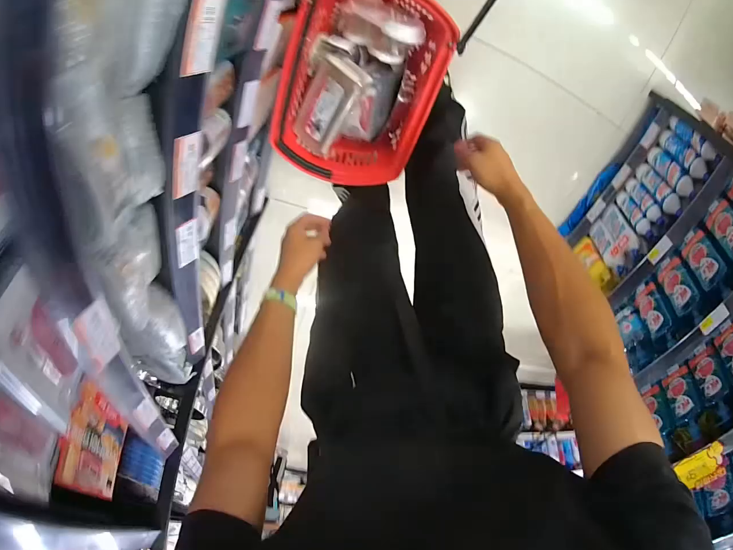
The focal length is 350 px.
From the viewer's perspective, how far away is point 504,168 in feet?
1.447

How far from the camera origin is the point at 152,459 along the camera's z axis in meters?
0.609

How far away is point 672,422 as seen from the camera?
24.22 inches

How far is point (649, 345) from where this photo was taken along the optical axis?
802mm

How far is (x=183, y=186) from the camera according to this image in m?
0.423

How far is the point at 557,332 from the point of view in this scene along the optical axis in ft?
1.106

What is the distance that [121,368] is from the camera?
0.329 metres

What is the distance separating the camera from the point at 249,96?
0.572 metres

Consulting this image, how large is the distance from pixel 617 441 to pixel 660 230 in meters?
1.010

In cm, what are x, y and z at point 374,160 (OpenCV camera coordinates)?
(1.8, -28.6, 85.0)

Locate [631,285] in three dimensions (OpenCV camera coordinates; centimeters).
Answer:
(85.6, 5.3, 90.6)

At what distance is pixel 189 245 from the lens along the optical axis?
510mm

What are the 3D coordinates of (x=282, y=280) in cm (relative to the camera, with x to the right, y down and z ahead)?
(-11.8, 0.9, 49.0)
